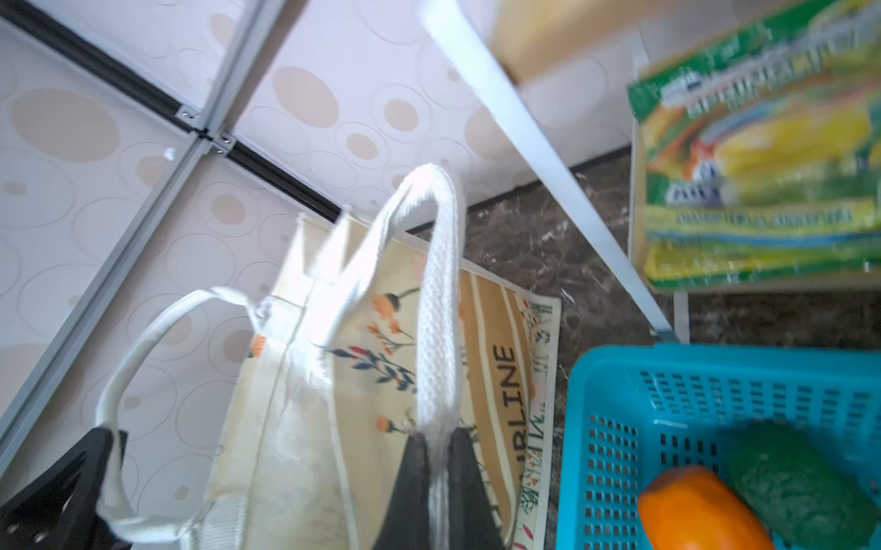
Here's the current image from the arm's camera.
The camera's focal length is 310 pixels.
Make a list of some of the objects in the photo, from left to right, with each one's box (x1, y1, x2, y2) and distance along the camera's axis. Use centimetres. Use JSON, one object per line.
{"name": "blue plastic basket", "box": [557, 346, 881, 550], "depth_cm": 28.9}
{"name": "orange vegetable", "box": [638, 467, 775, 550], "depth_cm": 21.1}

